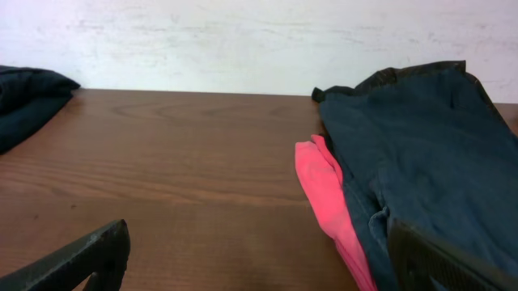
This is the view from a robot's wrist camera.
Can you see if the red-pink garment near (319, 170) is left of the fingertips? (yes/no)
no
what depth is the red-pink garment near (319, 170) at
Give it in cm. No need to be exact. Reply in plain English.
The camera is 37 cm from the red-pink garment near (319, 170).
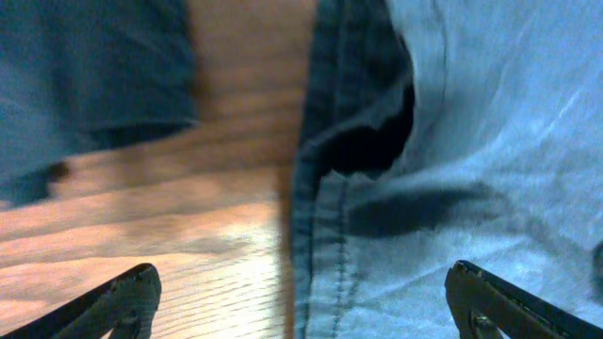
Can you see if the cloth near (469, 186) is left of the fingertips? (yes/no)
no
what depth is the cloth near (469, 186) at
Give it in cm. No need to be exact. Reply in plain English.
The camera is 15 cm from the cloth near (469, 186).
